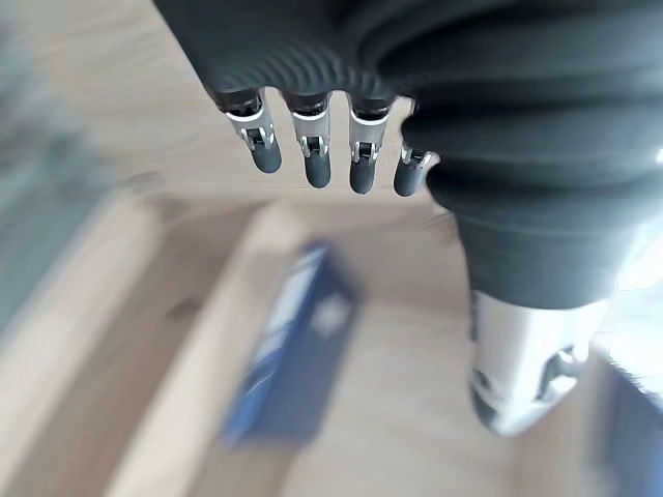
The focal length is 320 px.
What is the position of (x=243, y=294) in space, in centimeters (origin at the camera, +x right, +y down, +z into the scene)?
(-12.4, 3.7, 42.5)

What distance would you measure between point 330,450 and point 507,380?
506 mm

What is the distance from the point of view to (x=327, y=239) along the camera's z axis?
41.8cm

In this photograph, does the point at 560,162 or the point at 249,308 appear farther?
the point at 249,308

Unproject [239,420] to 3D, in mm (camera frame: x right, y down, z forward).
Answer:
(-124, 196, 412)

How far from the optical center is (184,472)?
1.211 feet

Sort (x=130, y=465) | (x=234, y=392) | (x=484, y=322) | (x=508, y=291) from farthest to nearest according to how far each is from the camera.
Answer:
1. (x=234, y=392)
2. (x=130, y=465)
3. (x=484, y=322)
4. (x=508, y=291)

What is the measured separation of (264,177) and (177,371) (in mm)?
235

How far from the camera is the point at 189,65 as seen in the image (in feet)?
1.020

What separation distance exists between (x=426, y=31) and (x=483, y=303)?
0.194 feet

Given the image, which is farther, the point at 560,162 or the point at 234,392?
the point at 234,392

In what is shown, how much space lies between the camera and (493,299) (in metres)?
0.071

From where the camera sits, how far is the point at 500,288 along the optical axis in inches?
2.66

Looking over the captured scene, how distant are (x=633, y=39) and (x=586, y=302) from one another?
0.042 m

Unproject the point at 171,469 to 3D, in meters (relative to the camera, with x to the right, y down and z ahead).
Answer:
(-0.182, 0.222, 0.356)

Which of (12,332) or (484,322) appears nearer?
(484,322)

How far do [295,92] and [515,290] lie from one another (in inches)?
2.45

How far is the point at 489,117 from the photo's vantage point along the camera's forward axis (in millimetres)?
47

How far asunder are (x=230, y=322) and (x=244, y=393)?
93 millimetres

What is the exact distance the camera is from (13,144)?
514 millimetres

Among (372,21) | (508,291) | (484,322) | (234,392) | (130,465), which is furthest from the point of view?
(234,392)

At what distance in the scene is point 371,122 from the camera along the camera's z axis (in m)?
0.138

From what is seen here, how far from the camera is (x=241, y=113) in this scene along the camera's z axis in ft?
0.436
